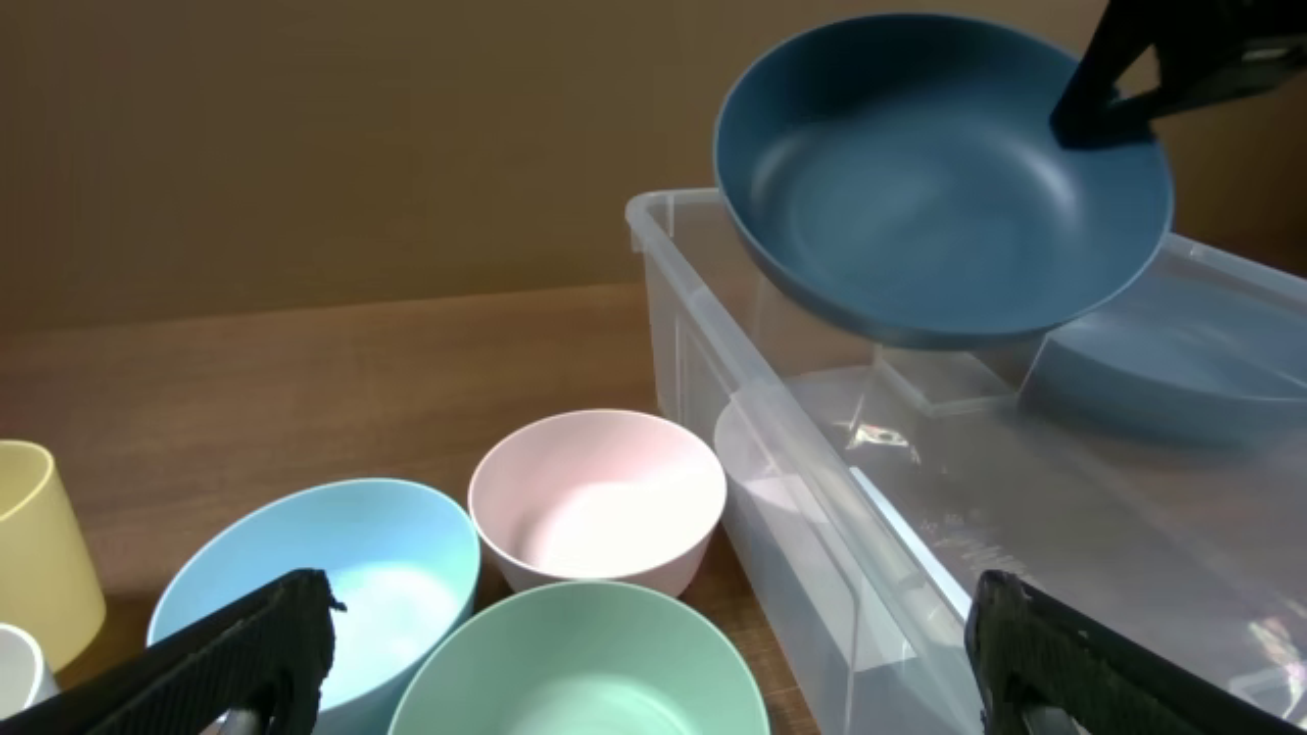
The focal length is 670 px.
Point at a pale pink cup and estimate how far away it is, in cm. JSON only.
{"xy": [597, 497], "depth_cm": 35.7}
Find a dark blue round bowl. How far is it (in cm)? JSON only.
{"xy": [946, 233], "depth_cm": 32.9}
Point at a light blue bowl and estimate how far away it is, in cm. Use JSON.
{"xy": [378, 531], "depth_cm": 31.3}
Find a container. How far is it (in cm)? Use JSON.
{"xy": [924, 470], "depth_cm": 38.8}
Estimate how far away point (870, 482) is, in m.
0.38
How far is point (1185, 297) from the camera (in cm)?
33.9
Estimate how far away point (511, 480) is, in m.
0.33
